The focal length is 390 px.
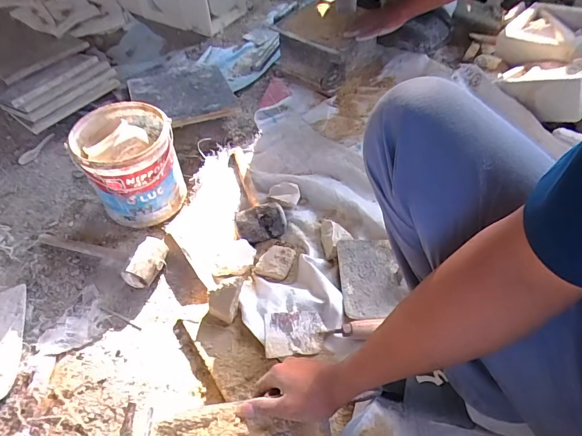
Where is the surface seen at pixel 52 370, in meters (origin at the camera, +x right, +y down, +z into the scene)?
(-0.393, 0.252, 0.647)

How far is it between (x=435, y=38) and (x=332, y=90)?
45.4 cm

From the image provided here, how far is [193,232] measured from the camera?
2.504 feet

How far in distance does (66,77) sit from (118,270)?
0.548 m

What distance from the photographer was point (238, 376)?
2.028 ft

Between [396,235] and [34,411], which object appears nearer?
[396,235]

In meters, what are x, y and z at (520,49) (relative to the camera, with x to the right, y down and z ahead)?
(0.670, -0.490, 1.144)

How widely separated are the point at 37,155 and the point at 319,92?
744 mm

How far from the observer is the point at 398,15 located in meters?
1.131

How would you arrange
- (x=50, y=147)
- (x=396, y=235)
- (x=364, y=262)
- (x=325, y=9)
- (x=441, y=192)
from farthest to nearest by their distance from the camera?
(x=325, y=9) > (x=50, y=147) > (x=364, y=262) > (x=396, y=235) > (x=441, y=192)

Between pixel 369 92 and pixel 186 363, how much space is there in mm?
885

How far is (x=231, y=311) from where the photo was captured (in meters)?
0.666

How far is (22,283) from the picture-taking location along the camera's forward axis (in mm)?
758

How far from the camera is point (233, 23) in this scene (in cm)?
121.3

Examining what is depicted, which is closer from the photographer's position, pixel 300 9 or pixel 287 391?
pixel 287 391

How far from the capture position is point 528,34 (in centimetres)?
116.5

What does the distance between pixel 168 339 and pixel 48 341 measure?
0.677 ft

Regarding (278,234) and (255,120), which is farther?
(255,120)

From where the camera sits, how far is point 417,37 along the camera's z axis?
1.221 m

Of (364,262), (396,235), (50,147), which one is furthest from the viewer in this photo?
(50,147)

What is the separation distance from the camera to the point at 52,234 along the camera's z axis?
2.706 ft

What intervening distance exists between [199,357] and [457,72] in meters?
1.023

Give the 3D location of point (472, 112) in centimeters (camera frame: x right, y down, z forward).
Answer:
(17.8, -10.3, 38.5)
